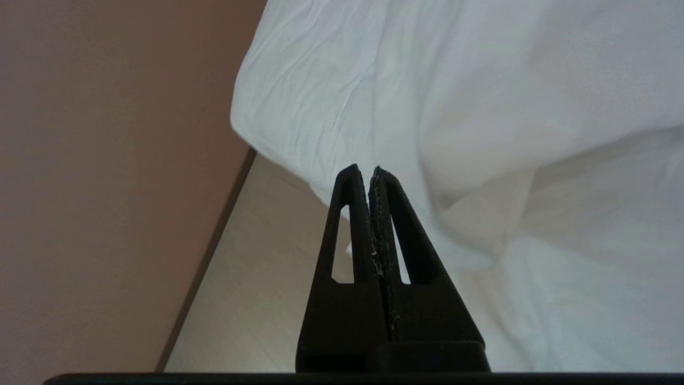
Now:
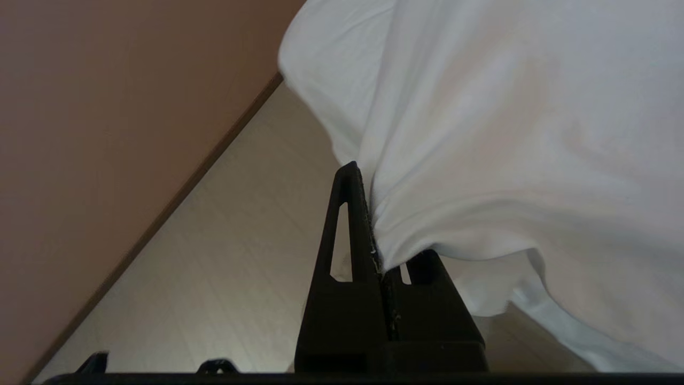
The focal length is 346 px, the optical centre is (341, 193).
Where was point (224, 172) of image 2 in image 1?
[240, 224]
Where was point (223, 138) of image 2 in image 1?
[231, 192]
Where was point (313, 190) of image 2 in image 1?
[319, 221]
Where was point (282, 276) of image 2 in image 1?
hidden
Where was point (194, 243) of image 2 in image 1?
[229, 296]
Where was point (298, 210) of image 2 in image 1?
[310, 244]
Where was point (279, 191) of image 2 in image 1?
[290, 230]
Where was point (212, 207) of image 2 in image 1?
[237, 258]
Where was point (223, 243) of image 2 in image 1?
[252, 290]
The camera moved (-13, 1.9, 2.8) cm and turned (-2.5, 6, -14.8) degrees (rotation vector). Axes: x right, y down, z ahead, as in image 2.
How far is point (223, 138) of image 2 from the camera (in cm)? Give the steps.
In image 1: (231, 192)
Lens distortion: small
Corrected for the turn = (231, 192) rotated by (2.5, -6, 14.8) degrees = (196, 143)
Shift in x = 196 - 223 = -27 px
Pixels from centre = 196 - 341 = -145 px
Depth = (focal length × move right - pixels from centre × move ahead) / shift = (346 × (-13) - (-145) × 2.8) / (-27) = (-4498 - (-406)) / (-27) = -4092 / (-27) = 151.6 cm
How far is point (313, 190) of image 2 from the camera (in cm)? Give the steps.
In image 1: (319, 221)
Lens distortion: small
Corrected for the turn = (319, 221) rotated by (2.5, -6, 14.8) degrees = (278, 195)
Shift in x = 278 - 313 = -35 px
Pixels from centre = 278 - 341 = -63 px
Depth = (focal length × move right - pixels from centre × move ahead) / shift = (346 × (-13) - (-63) × 2.8) / (-35) = (-4498 - (-176.4)) / (-35) = -4321.6 / (-35) = 123.5 cm
